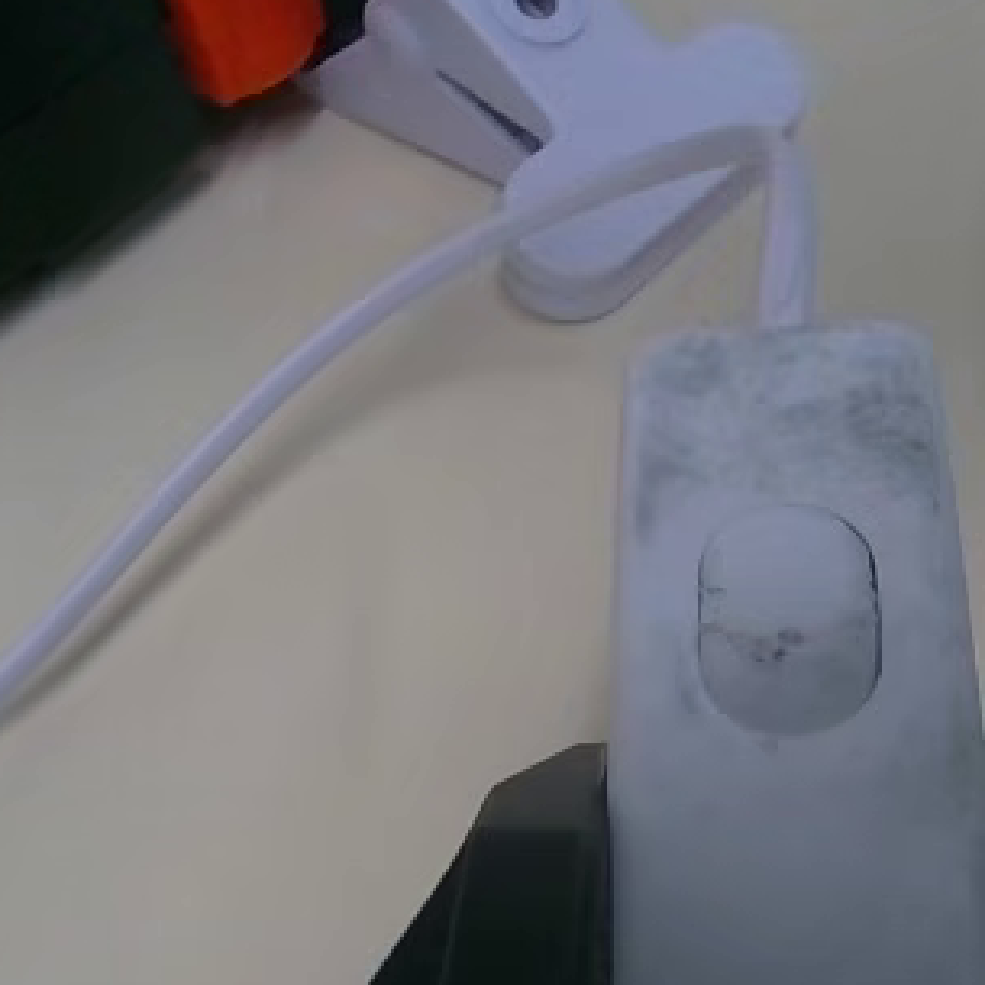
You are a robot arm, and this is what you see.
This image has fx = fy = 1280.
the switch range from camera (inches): 3.1
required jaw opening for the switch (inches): 0.5
